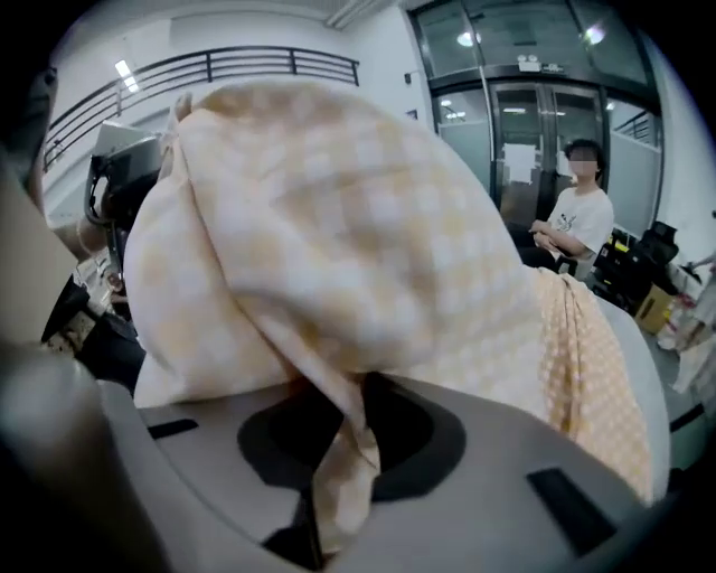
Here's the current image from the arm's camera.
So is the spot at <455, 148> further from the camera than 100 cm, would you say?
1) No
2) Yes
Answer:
2) Yes
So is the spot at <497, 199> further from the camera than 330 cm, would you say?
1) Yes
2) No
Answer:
2) No
